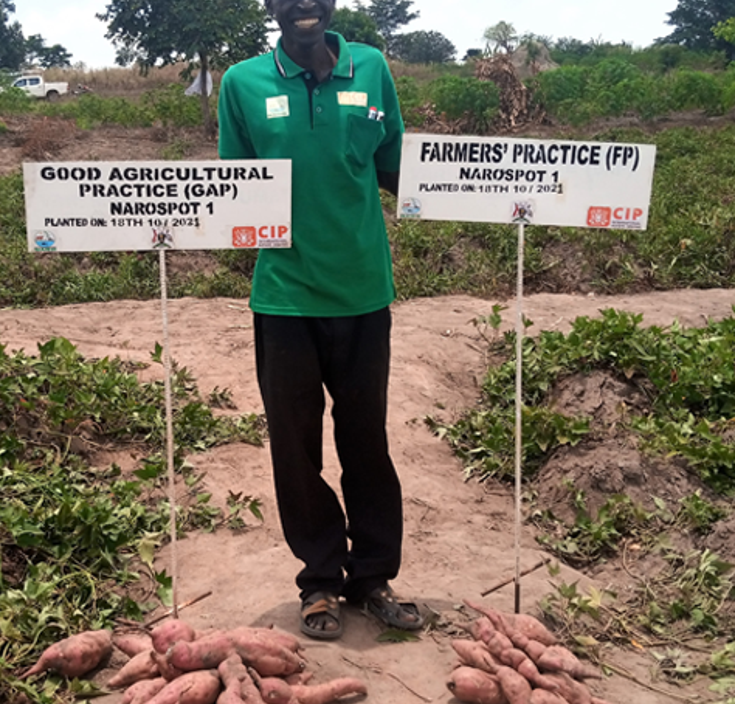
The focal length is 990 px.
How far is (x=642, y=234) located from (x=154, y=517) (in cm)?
695

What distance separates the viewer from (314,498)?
3454 mm

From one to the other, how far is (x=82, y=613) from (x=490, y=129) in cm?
1551

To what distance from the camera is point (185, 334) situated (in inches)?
291

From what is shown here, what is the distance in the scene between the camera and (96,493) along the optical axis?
15.1ft

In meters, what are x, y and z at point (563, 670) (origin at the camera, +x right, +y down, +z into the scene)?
(0.65, 1.05, 3.24)

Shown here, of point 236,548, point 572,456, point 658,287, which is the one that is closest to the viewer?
point 236,548

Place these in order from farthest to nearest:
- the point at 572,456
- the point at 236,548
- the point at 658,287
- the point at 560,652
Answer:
the point at 658,287 > the point at 572,456 > the point at 236,548 > the point at 560,652

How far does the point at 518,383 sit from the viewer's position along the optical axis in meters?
3.83

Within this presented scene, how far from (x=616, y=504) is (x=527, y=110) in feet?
49.0

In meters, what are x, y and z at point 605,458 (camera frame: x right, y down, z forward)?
(1.21, 0.54, 5.05)

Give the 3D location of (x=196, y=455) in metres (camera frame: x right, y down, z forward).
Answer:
(-0.92, 0.56, 5.32)

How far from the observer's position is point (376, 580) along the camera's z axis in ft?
11.8

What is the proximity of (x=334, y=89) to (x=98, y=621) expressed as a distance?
82.0 inches

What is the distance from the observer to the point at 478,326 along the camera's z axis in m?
7.44

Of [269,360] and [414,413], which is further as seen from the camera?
[414,413]

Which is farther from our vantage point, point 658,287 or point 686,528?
point 658,287

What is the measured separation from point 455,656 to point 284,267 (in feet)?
4.80

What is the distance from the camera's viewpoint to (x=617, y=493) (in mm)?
4800

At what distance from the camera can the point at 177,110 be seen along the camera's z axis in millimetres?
17478

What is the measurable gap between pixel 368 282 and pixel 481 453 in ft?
8.16

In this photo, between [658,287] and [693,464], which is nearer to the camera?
[693,464]

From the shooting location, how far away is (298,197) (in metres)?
3.31
